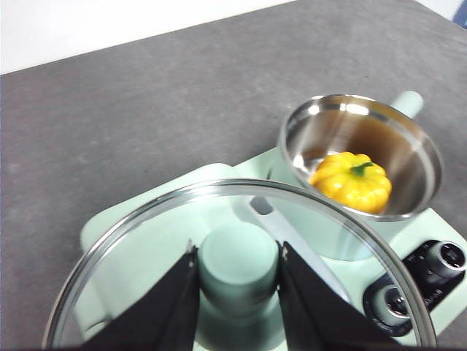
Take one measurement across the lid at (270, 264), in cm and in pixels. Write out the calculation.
Actual size ≈ 15.2 cm
Endpoints: (77, 264), (403, 264)
Apparent size = 403 − 77 = 326 px
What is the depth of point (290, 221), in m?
0.284
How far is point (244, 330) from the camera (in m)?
0.114
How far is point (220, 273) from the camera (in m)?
0.107
